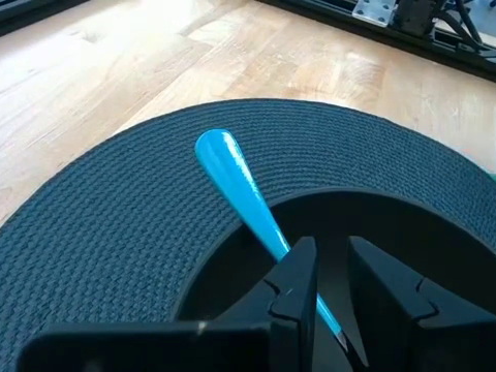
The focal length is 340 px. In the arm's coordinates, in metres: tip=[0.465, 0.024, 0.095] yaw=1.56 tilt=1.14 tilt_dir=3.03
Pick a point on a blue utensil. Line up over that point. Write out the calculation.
Blue utensil: pixel (241, 193)
Going straight down, the gripper lands at: (279, 345)
Error right in the image ≈ -0.031 m
Error up in the image ≈ 0.026 m
Image right, in the arm's axes = (cos(yaw), sin(yaw)) = (cos(1.56), sin(1.56)) = (0.011, 1.000)
Image up, in the arm's axes = (-sin(yaw), cos(yaw)) = (-1.000, 0.011)
Move = error right × image right + error up × image up = -0.031 × (0.011, 1.000) + 0.026 × (-1.000, 0.011) = (-0.026, -0.031) m
Target = tip + move = (0.465, 0.024) + (-0.026, -0.031) = (0.439, -0.007) m
Length of the move = √((-0.026)² + (-0.031)²) = 0.040 m
Lined up to begin with (within 0.02 m)? 0.040 ≥ 0.02, so no
